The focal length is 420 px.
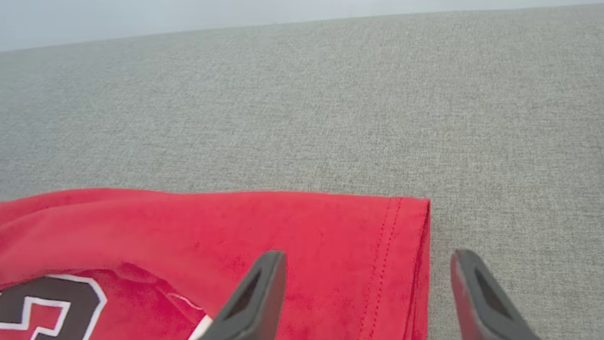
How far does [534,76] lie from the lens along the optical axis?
239 mm

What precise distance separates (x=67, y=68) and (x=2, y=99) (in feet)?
0.180

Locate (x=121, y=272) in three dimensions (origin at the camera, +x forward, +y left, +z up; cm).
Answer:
(19.6, 7.9, -4.6)

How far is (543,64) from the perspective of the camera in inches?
9.71

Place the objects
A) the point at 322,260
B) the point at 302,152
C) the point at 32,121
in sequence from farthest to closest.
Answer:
1. the point at 32,121
2. the point at 302,152
3. the point at 322,260

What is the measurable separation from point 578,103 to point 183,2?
0.498 m

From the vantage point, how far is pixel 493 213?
178mm

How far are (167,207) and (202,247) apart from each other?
0.029m

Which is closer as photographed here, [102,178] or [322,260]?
[322,260]

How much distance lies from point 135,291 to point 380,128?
0.482 feet

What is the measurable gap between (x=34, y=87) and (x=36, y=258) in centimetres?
23.6

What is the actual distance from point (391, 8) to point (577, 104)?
32.2 centimetres

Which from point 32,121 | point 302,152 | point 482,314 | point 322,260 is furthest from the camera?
point 32,121

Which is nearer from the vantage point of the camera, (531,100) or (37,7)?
(531,100)

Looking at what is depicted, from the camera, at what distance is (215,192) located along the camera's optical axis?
232mm

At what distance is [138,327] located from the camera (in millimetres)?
187

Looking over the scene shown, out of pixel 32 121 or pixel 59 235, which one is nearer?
pixel 59 235

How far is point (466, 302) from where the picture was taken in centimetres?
8.4

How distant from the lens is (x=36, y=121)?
0.337 m

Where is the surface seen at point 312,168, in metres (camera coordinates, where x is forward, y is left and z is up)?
(0.226, -0.006, 0.001)

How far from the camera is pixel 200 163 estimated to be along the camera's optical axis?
0.827 ft

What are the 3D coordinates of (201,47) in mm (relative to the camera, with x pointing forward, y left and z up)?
(377, 80, 100)

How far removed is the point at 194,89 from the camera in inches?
12.43
